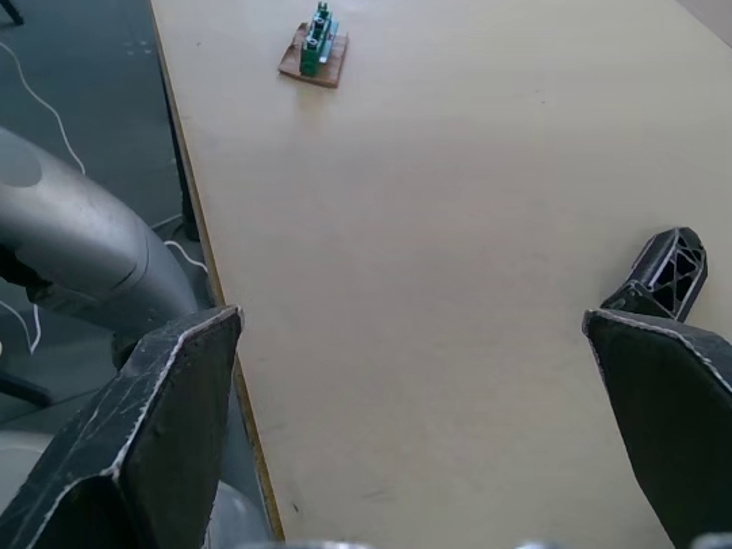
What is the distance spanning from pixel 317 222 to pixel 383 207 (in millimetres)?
30

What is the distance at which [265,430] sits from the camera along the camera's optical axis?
0.541 ft

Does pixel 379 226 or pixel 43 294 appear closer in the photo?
pixel 379 226

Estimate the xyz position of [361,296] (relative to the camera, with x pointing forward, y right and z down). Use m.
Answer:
(0.200, -0.001, 0.008)

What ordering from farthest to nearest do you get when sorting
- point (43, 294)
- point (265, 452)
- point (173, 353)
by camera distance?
point (43, 294) → point (265, 452) → point (173, 353)

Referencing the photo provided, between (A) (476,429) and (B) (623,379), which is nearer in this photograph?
(B) (623,379)

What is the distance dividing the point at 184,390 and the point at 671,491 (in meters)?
0.072

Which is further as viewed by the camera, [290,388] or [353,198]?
[353,198]

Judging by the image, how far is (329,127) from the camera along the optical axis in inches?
9.98

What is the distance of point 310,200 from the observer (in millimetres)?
225

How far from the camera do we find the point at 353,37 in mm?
302

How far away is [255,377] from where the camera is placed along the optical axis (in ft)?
0.573

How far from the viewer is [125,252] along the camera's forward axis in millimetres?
298

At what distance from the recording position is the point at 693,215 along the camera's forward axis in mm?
250

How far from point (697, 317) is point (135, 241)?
0.945 feet

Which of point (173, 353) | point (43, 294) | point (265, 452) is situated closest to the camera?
point (173, 353)

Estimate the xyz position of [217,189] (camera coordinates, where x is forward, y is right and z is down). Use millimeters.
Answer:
(224, -63, -36)

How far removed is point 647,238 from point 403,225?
11.4cm

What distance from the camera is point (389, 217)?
0.225 m

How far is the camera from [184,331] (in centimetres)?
8.1

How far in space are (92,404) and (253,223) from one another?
152 mm

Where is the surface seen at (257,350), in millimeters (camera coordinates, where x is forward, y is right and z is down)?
(180, -36, 26)

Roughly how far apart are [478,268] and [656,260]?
7.4cm
